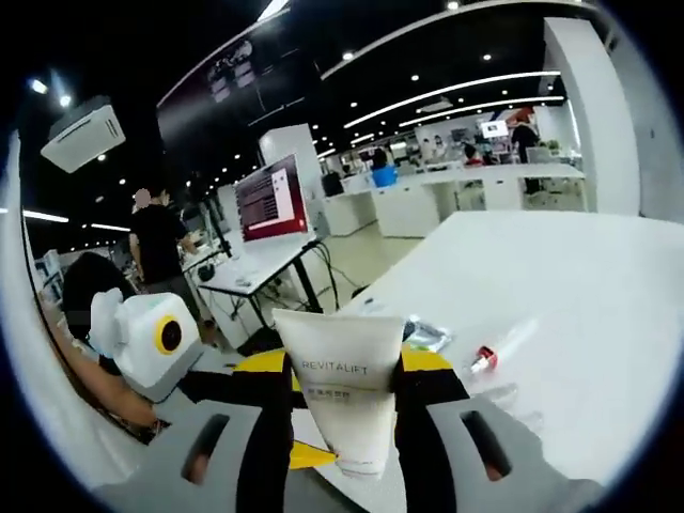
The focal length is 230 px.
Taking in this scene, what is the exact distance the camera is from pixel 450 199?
327.3 cm

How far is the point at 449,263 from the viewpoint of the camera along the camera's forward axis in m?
0.645

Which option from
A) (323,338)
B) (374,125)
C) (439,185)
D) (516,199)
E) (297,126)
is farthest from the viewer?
(374,125)

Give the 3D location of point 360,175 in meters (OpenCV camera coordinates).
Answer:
(0.269, -1.230, 3.465)

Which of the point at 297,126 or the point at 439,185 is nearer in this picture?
the point at 439,185

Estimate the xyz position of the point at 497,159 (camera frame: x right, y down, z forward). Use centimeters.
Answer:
(328.1, -199.1, 372.2)

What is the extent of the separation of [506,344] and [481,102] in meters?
6.183

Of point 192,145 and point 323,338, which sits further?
point 192,145

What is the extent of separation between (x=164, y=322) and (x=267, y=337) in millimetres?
1805

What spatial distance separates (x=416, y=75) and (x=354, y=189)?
2.693m

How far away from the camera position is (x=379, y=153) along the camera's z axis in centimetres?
434.4

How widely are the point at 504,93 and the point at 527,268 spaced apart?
6046 millimetres

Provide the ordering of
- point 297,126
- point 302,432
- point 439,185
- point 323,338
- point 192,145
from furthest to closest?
point 297,126 → point 439,185 → point 192,145 → point 302,432 → point 323,338

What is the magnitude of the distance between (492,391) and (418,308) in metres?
0.282

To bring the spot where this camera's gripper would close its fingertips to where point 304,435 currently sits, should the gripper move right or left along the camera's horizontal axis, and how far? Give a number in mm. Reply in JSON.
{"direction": "left", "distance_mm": 74}

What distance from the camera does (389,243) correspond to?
324.0 cm

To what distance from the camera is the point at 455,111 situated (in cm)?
446.3

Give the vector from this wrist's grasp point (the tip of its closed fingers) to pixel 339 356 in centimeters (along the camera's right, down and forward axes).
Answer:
(-1.3, -1.0, -3.6)

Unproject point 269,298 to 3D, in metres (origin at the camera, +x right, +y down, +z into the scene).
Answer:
(-0.798, 0.495, 2.322)

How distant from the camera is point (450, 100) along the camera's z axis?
4350 millimetres

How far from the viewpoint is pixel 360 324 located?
8.8 centimetres

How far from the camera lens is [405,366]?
0.281 ft

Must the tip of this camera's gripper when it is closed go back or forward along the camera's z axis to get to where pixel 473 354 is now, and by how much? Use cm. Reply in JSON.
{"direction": "forward", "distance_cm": 19.4}

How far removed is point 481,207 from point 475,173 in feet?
3.749

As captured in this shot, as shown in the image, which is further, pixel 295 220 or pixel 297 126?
pixel 297 126

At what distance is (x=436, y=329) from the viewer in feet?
1.360

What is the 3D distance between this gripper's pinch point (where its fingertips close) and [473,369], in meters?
0.279
